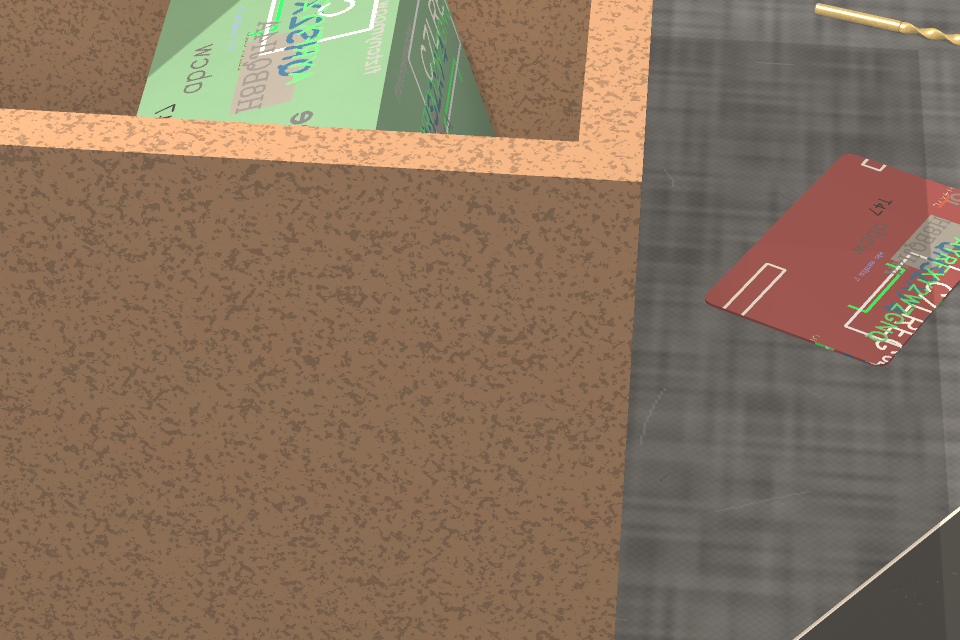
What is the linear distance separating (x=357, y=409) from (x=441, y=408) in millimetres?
17

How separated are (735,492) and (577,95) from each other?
14.0 cm

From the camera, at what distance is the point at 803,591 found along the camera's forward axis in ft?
2.515

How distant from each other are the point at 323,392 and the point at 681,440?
0.640ft

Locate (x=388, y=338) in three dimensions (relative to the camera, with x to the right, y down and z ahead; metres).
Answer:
(-0.018, 0.004, 0.627)

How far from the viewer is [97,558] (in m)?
0.666

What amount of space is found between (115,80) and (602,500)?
29.3 centimetres

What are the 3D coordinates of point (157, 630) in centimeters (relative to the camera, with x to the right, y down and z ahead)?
(-6.8, 6.5, 67.6)

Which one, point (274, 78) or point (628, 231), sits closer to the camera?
point (628, 231)

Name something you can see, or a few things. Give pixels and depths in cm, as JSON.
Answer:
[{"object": "card", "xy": [852, 262], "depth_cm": 87.5}]

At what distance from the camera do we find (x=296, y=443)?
2.112ft

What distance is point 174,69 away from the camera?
0.807 metres

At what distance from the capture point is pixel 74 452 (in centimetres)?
64.9

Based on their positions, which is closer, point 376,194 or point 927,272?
point 376,194

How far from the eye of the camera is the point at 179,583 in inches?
26.30

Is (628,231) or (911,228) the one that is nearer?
(628,231)

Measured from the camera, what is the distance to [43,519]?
0.660 m

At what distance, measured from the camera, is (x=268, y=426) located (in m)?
0.642
